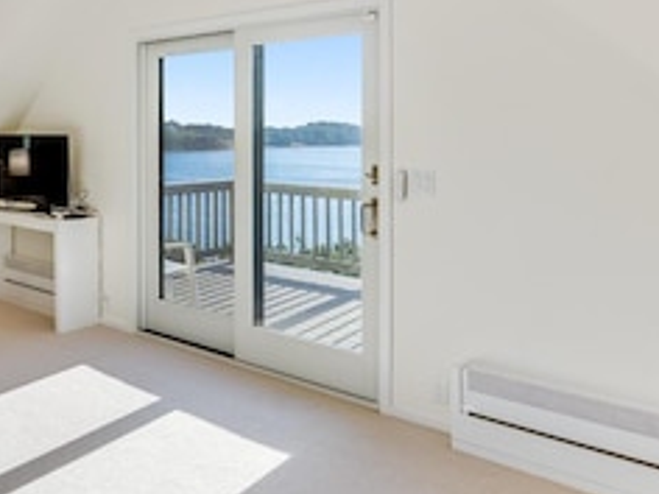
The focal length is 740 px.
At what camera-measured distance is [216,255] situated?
15.9ft

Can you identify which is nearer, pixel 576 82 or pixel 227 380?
pixel 576 82

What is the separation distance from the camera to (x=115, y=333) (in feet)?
16.9

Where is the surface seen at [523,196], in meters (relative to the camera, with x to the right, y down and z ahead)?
(0.78, -0.25, 3.67)

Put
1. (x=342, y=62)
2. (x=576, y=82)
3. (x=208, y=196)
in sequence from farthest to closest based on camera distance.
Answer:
(x=208, y=196) > (x=342, y=62) > (x=576, y=82)

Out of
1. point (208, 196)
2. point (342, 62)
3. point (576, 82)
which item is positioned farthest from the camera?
point (208, 196)

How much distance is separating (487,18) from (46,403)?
2837 mm

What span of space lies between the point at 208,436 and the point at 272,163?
167cm

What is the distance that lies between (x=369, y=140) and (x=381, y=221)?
420mm

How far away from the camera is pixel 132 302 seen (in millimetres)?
5193

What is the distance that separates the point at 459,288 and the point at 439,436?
690mm

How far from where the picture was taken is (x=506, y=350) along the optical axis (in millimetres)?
3801

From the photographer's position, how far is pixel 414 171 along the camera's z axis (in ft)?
12.8

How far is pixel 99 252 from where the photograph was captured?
17.4ft

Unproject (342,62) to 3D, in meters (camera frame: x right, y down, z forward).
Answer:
(0.04, -1.00, 4.11)

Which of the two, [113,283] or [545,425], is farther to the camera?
[113,283]

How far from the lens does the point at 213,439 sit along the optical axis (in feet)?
11.7

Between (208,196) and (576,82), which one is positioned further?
(208,196)

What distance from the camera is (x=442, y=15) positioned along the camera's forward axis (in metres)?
3.72

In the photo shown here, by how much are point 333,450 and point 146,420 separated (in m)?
0.88

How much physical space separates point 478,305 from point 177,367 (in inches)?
69.5

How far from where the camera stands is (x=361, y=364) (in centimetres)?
425

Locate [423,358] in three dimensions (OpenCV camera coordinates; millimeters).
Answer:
(384, 516, 4018)
